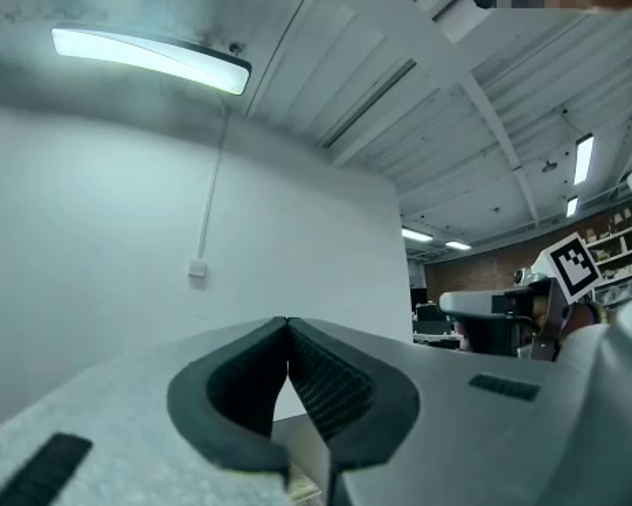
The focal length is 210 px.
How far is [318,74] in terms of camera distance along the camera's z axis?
113.6 cm

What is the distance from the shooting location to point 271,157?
5.054 ft

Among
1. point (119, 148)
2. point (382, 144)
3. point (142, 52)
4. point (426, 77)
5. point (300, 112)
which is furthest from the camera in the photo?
point (382, 144)

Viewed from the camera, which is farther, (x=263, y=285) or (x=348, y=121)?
(x=348, y=121)

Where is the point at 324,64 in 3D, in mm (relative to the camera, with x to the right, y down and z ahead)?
(103, -1269, 1060)

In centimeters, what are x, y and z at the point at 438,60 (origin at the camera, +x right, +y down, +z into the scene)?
(78.2, -108.2, 82.6)

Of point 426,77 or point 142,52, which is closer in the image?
point 142,52

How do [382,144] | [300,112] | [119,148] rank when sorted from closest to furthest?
[119,148] → [300,112] → [382,144]

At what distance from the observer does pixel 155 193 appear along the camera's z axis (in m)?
1.002

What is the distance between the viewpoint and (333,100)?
1.378m

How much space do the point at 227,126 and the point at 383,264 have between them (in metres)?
1.885

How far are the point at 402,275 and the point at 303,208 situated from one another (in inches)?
50.86

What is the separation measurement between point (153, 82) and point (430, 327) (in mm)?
5135

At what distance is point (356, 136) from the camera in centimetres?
162.4

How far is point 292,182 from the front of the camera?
1603 mm

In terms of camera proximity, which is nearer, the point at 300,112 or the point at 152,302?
the point at 152,302

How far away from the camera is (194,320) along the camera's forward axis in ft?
3.409

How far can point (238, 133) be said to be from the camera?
55.57 inches

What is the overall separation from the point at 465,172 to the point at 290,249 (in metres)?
2.531

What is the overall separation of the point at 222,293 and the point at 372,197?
1760mm

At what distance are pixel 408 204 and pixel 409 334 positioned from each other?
2.052 m

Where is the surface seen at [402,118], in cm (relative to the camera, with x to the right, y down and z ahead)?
(83.1, -118.3, 158.0)

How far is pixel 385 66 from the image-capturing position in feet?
3.519
